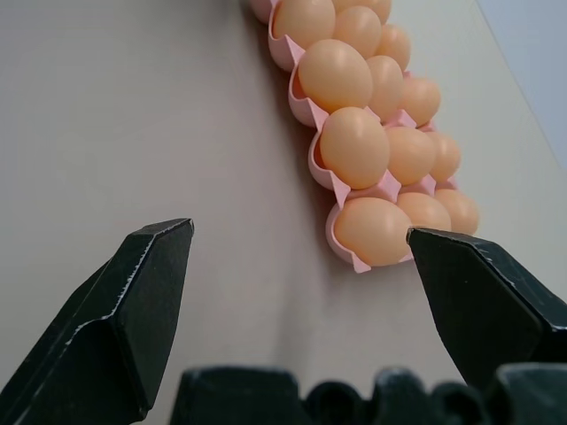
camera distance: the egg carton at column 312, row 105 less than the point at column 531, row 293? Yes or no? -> No.
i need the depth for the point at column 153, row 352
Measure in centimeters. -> It's roughly 6.9 cm from the lens.
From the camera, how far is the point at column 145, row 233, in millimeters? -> The depth is 75 mm.
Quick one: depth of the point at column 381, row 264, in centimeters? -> 19.5 cm, roughly.
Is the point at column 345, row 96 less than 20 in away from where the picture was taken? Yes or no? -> Yes.
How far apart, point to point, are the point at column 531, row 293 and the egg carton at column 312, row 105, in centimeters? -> About 16.0 cm apart.
